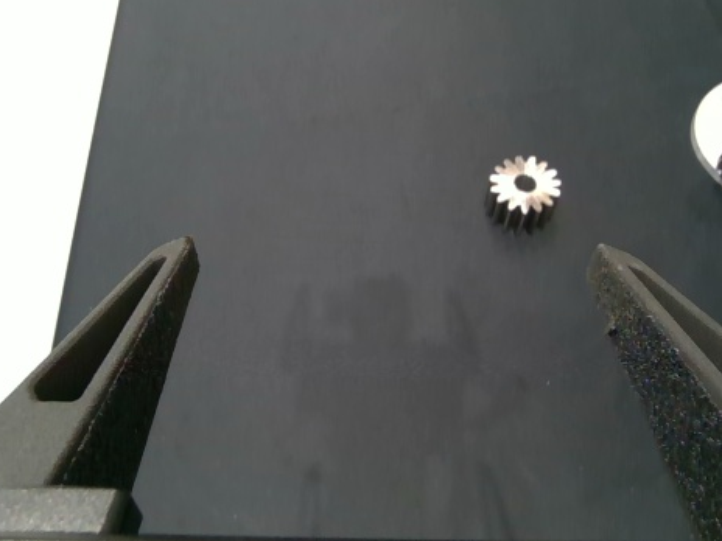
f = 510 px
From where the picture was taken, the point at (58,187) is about 18 inches away.
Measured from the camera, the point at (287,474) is 13 inches away.
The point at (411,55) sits 19 inches from the camera.
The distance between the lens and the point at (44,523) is 2 inches.
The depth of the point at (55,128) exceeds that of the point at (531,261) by 4 inches.
